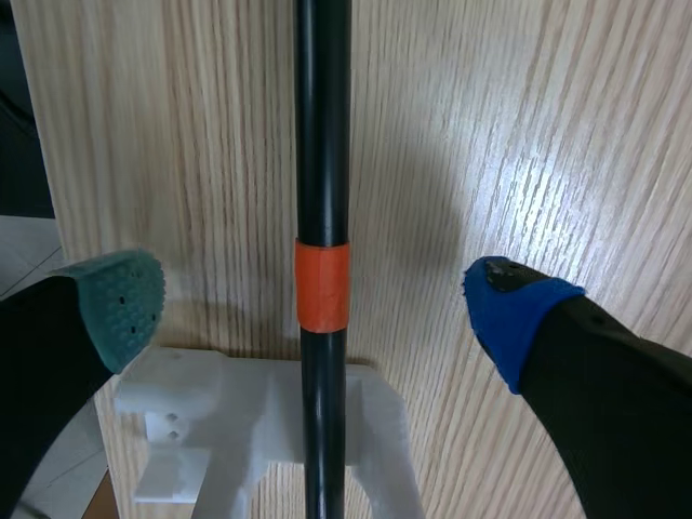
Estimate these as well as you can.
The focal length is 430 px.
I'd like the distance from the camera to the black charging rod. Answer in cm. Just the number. 8.8
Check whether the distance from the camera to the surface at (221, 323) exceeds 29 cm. no
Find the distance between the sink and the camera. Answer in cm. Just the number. not in the image
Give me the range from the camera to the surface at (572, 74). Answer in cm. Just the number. 10.6
